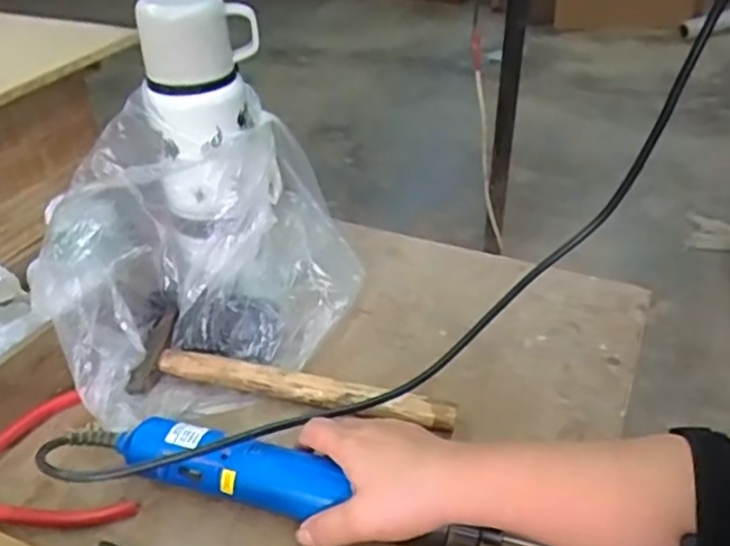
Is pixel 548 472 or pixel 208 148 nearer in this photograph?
pixel 548 472

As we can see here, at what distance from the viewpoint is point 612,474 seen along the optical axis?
1.127ft

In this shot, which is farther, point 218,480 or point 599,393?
point 599,393

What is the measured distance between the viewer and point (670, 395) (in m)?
1.396

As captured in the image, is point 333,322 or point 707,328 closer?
point 333,322

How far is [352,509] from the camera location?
37.6cm

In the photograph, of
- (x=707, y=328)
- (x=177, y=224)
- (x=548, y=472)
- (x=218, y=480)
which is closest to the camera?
(x=548, y=472)

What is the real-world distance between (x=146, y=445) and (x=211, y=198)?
18.1 cm

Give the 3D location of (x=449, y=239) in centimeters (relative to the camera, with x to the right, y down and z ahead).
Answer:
(24.6, -9.6, 199.4)

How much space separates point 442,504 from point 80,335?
278 mm

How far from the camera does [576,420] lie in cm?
49.5

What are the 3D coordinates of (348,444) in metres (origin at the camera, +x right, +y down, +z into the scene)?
(-0.009, 0.101, 0.400)

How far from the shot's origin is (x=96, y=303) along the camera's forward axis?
499mm

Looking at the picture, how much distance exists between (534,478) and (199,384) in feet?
0.888

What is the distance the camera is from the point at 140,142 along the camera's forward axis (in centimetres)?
50.8

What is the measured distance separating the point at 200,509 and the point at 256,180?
0.789 ft

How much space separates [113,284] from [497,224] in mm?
980

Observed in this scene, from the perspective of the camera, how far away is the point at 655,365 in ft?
4.745

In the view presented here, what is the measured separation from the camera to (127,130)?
19.92 inches

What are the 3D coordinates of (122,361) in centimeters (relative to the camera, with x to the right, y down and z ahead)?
(-17.7, 6.5, 50.0)

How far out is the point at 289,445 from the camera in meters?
0.451

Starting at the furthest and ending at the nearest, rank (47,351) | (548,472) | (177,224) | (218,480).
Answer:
(177,224) → (47,351) → (218,480) → (548,472)

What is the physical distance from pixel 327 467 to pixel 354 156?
2056 mm
